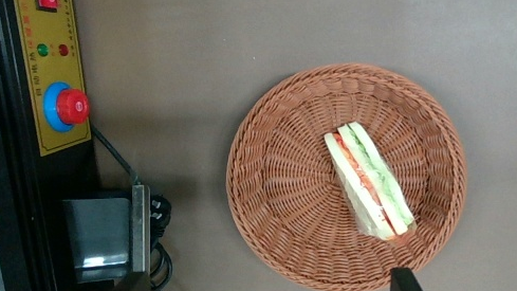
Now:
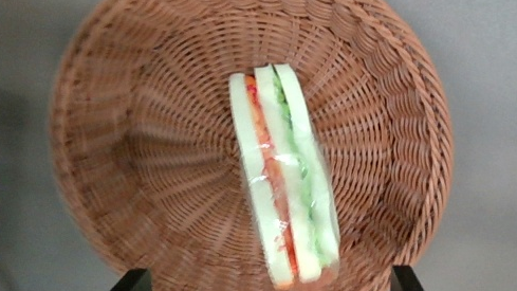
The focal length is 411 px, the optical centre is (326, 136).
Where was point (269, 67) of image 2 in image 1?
[345, 125]
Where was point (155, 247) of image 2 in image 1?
[292, 252]
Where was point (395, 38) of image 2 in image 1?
[414, 94]
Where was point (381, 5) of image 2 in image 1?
[402, 79]
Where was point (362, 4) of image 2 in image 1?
[392, 81]
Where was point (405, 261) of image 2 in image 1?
[451, 222]
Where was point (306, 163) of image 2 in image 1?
[382, 173]
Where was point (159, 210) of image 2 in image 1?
[288, 229]
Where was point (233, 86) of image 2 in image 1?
[327, 141]
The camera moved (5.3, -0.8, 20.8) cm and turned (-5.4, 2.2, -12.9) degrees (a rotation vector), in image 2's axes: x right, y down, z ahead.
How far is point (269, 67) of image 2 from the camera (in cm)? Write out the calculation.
In image 1: (345, 125)
Lens distortion: small
Corrected for the turn = (345, 125) rotated by (5.4, -2.2, 12.9) degrees = (336, 89)
Shift in x = 336 − 269 = 67 px
Pixels from centre = 336 − 326 = 10 px
Depth = (focal length × move right − pixels from centre × move ahead) ÷ shift = (411 × 5.3 − 10 × 20.8) ÷ 67 = (2178.3 − 208) ÷ 67 = 1970.3 ÷ 67 = 29.4 cm
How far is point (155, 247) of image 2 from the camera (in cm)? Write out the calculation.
In image 1: (292, 252)
Lens distortion: small
Corrected for the turn = (292, 252) rotated by (5.4, -2.2, 12.9) degrees = (257, 200)
Shift in x = 257 − 155 = 102 px
Pixels from centre = 257 − 326 = -69 px
Depth = (focal length × move right − pixels from centre × move ahead) ÷ shift = (411 × 5.3 − (-69) × 20.8) ÷ 102 = (2178.3 − (-1435.2)) ÷ 102 = 3613.5 ÷ 102 = 35.4 cm
